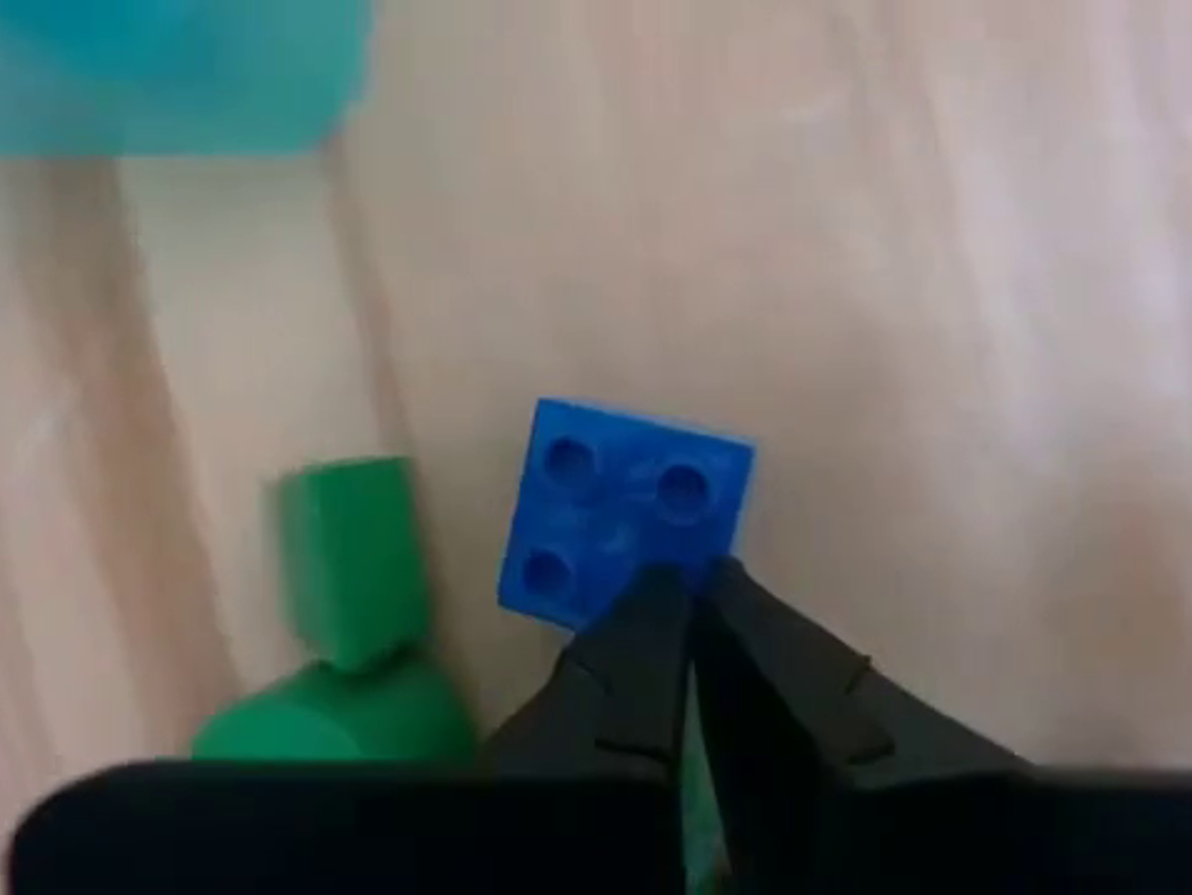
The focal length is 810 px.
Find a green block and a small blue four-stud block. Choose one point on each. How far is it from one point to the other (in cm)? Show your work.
Green block: at (346, 583), depth: about 11.6 cm
Small blue four-stud block: at (620, 506), depth: about 10.7 cm
Offset across the image: about 4.1 cm
Depth offset = 11.6 - 10.7 = 0.9 cm
Total distance = sqrt(offset across the image^2 + depth offset^2) = sqrt(4.1^2 + 0.9^2) = 4.2 cm
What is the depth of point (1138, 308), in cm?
10.9
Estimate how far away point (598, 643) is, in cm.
7.8
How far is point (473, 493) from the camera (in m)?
0.129
